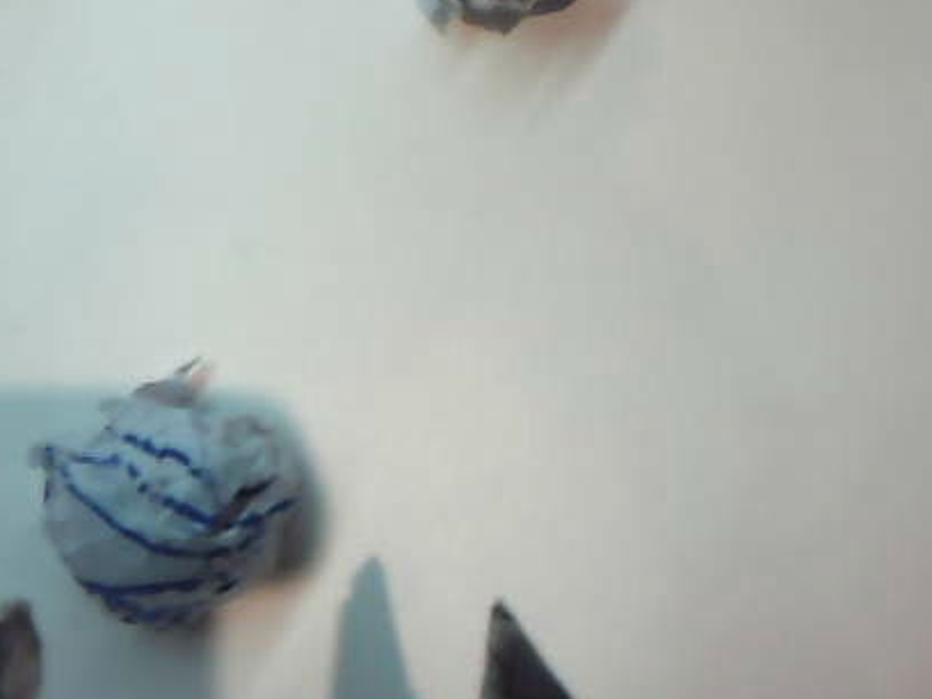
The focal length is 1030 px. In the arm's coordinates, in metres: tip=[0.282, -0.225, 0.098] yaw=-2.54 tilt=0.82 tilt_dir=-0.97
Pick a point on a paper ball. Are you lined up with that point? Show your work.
Paper ball: pixel (163, 499)
Going straight down, the gripper lands at: (291, 616)
Gap right in the picture ≈ -0.015 m
Gap up in the picture ≈ 0.015 m
Picture right, in the arm's axes = (cos(yaw), sin(yaw)) = (cos(-2.54), sin(-2.54)) = (-0.824, -0.566)
Picture up, in the arm's axes = (-sin(yaw), cos(yaw)) = (0.566, -0.824)
Move = gap right × picture right + gap up × picture up = -0.015 × (-0.824, -0.566) + 0.015 × (0.566, -0.824) = (0.021, -0.004) m
Goal = tip + move = (0.282, -0.225) + (0.021, -0.004) = (0.303, -0.229) m
Length of the move = √(0.021² + (-0.004)²) = 0.021 m
Lined up (within 0.02 m)? 0.021 ≥ 0.02, so no
